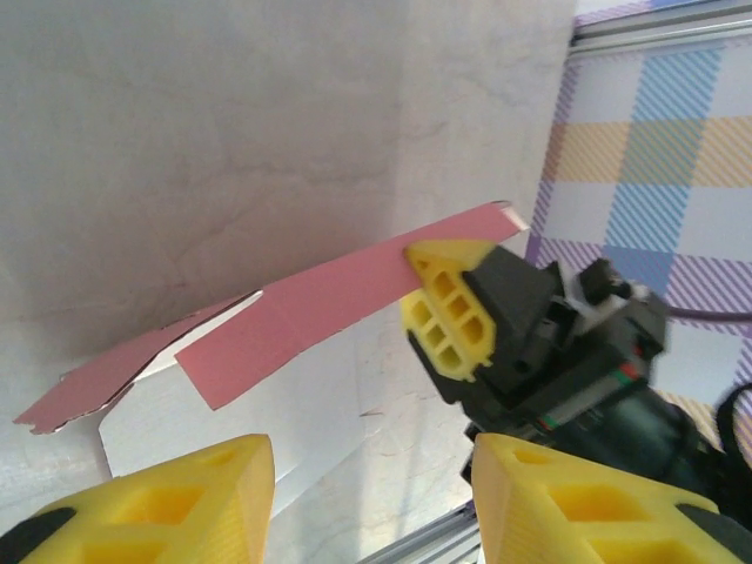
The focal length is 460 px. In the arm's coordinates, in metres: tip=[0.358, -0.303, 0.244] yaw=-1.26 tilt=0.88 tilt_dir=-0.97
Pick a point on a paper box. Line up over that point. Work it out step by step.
Paper box: at (262, 361)
Where the gripper would land: (202, 372)
Error right in the picture ≈ 0.016 m
Error up in the picture ≈ 0.000 m
Picture right, in the arm's axes = (cos(yaw), sin(yaw)) = (cos(-1.26), sin(-1.26)) = (0.306, -0.952)
Picture up, in the arm's axes = (-sin(yaw), cos(yaw)) = (0.952, 0.306)
Move = error right × picture right + error up × picture up = 0.016 × (0.306, -0.952) + 0.000 × (0.952, 0.306) = (0.005, -0.015) m
Goal = tip + move = (0.358, -0.303) + (0.005, -0.015) = (0.363, -0.318) m
Length of the move = √(0.005² + (-0.015)²) = 0.016 m
Lined up already (within 0.02 m)? 0.016 < 0.02, so yes
